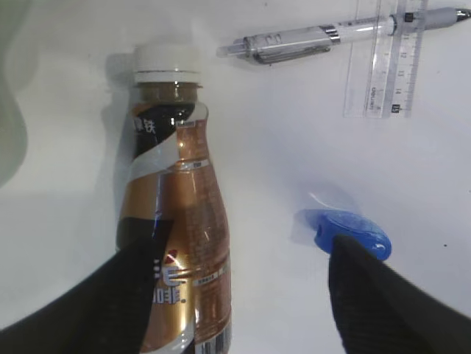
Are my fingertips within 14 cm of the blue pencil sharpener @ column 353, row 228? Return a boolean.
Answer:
True
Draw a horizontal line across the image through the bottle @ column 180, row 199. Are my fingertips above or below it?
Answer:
Below
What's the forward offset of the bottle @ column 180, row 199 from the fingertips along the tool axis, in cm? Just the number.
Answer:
4.8
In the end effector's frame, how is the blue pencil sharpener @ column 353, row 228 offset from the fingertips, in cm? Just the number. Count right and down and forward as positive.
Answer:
(6.3, 3.4, 7.7)
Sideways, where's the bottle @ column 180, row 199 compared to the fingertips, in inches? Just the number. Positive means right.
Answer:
-1.1
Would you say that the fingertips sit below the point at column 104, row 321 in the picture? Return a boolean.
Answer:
False
